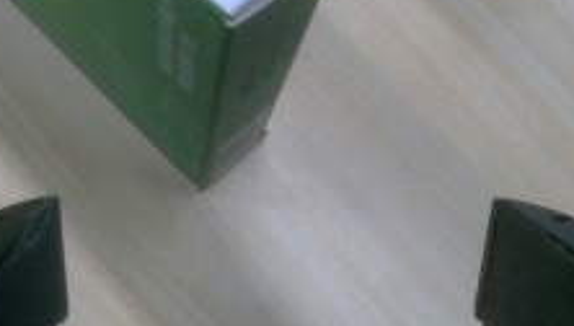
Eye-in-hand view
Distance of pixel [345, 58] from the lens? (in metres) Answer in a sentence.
In this image, the depth of pixel [345, 58] is roughly 0.195 m.
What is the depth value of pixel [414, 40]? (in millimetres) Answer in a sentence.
Pixel [414, 40] has a depth from the camera of 203 mm.
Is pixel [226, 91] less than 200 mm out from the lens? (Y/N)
Y
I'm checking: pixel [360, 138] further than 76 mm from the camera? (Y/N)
Y
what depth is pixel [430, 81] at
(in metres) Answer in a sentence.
Pixel [430, 81] appears at a camera distance of 0.199 m.
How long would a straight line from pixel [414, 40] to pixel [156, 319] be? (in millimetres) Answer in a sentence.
The vector from pixel [414, 40] to pixel [156, 319] has a length of 128 mm.
